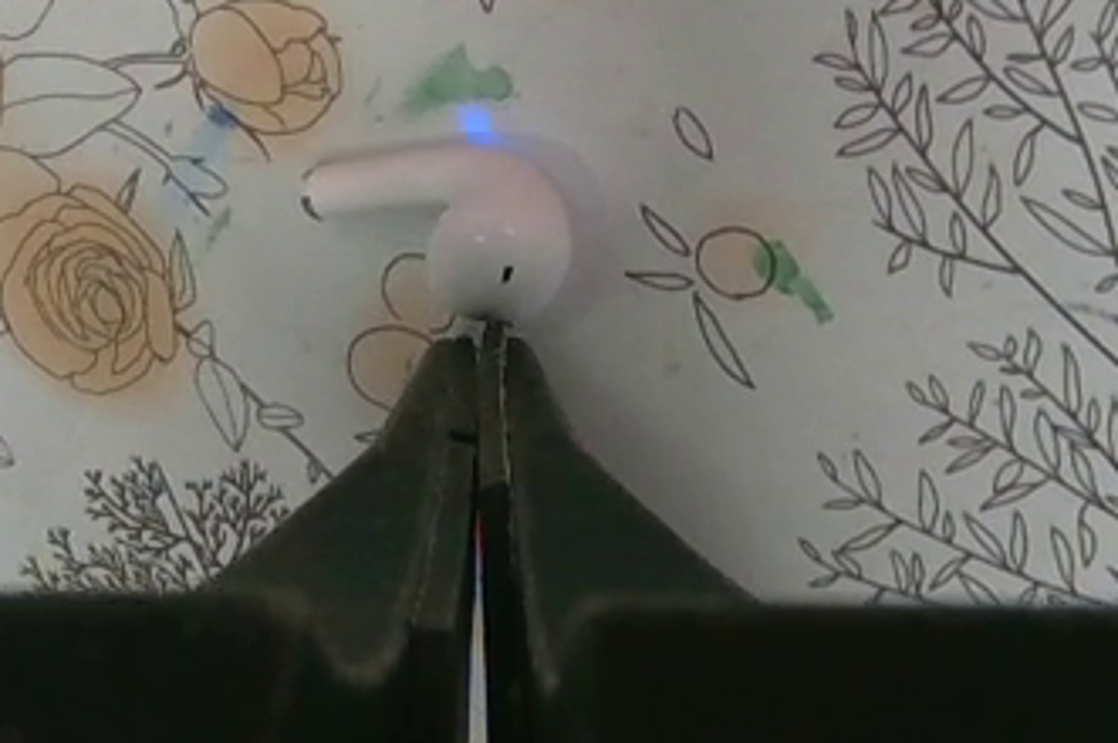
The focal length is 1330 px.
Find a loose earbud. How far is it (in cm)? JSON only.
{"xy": [467, 224], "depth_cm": 14.7}
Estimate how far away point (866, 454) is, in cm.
14.3
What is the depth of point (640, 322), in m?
0.15
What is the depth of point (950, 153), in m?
0.13
